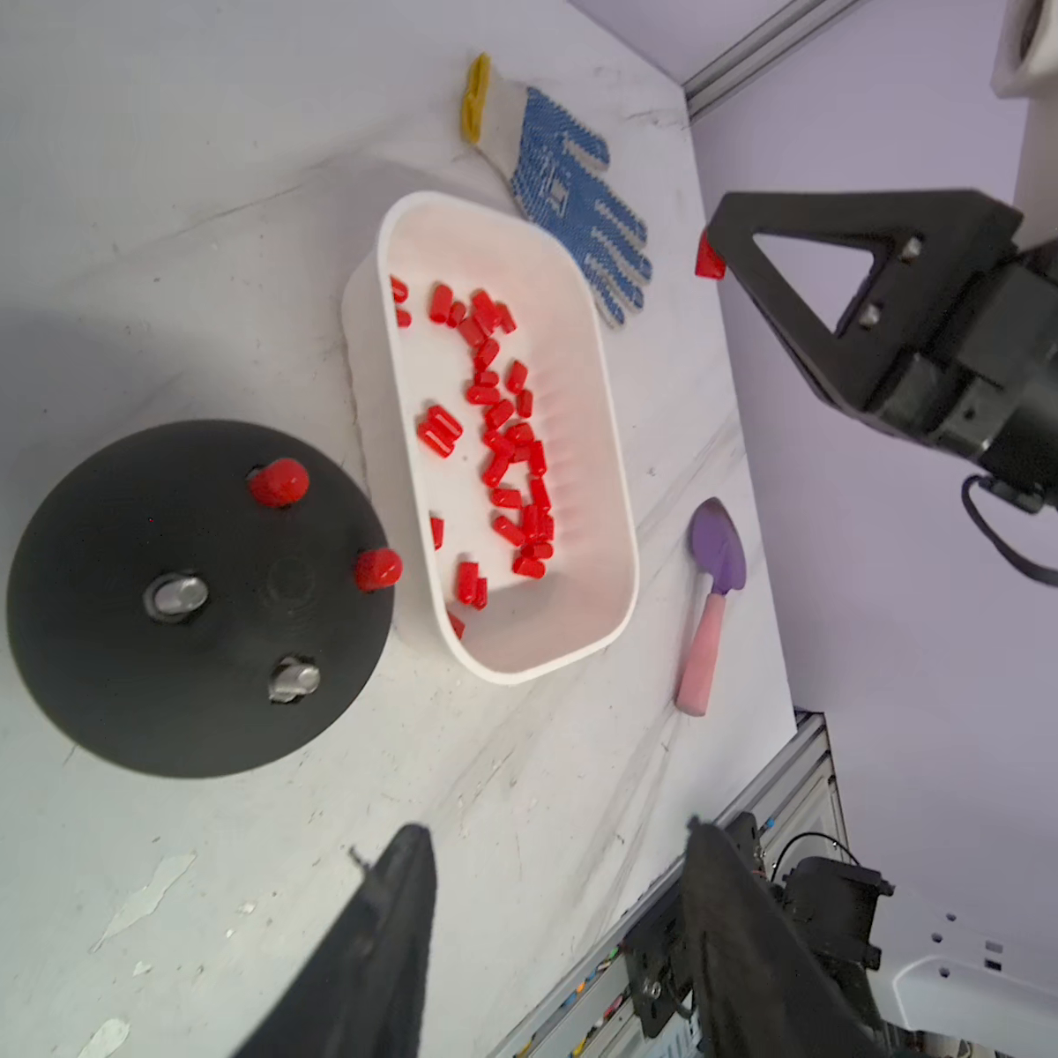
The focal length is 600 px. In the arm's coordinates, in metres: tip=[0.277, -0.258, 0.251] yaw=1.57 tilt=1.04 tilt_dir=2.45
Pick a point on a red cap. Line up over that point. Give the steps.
Red cap: at (280, 482)
Going straight down, the gripper lands at: (241, 776)
Gap right in the image ≈ -0.013 m, after correcting for the viewing angle (in raw pixels, the point is right of the landing spot)
Gap up in the image ≈ 0.079 m
Image right, in the arm's axes = (cos(yaw), sin(yaw)) = (cos(1.57), sin(1.57)) = (0.001, 1.000)
Image up, in the arm's axes = (-sin(yaw), cos(yaw)) = (-1.000, 0.001)
Move = gap right × image right + gap up × image up = -0.013 × (0.001, 1.000) + 0.079 × (-1.000, 0.001) = (-0.079, -0.013) m
Target = tip + move = (0.277, -0.258) + (-0.079, -0.013) = (0.198, -0.271) m
Distance to move = √((-0.079)² + (-0.013)²) = 0.080 m
Lined up already (within 0.02 m)? 0.080 ≥ 0.02, so no
